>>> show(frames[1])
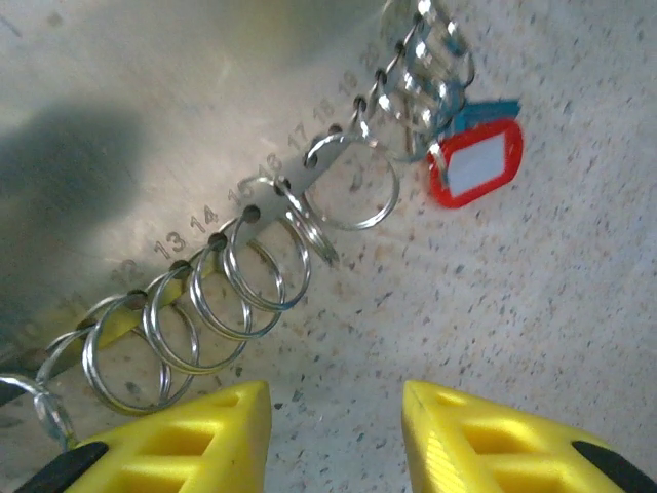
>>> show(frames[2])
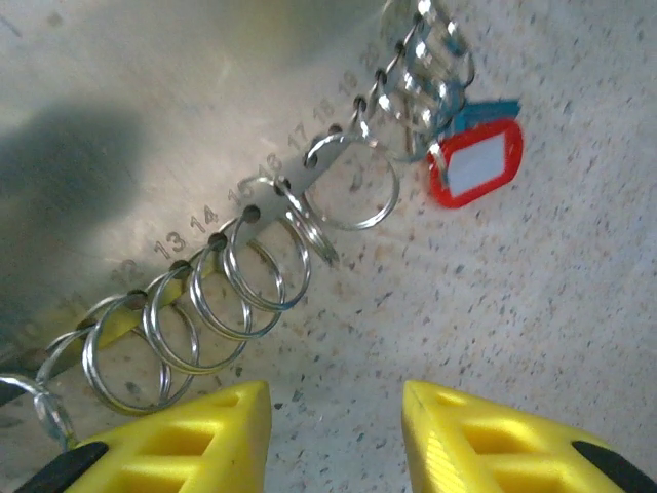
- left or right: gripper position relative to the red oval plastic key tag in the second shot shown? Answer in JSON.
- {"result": "left"}
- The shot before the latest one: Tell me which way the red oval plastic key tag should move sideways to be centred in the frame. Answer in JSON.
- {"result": "left"}
